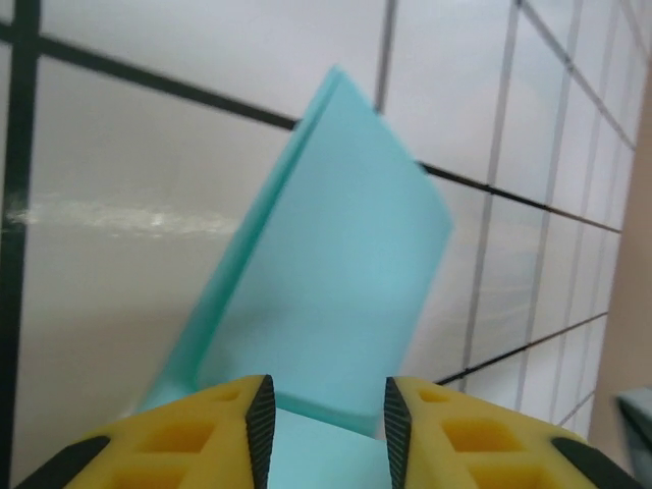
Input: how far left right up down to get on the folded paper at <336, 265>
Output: Right 0.3 cm / up 0.6 cm.
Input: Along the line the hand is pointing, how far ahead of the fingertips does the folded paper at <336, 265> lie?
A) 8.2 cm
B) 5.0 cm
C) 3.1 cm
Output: B
